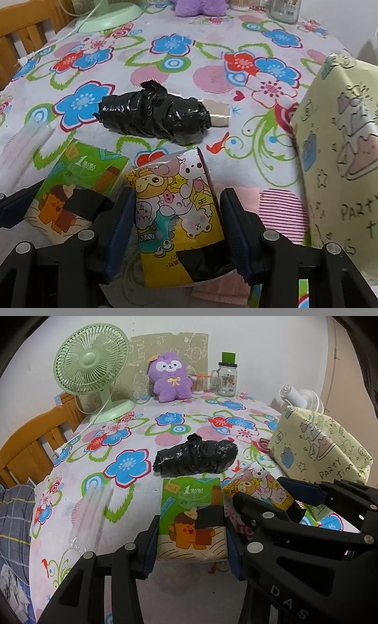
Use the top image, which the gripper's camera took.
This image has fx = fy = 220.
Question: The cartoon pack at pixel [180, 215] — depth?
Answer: 11.2 centimeters

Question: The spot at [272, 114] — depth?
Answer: 23.2 centimeters

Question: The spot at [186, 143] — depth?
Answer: 20.2 centimeters

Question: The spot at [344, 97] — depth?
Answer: 11.1 centimeters

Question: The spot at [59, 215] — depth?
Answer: 11.2 centimeters

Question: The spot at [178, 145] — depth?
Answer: 20.9 centimeters

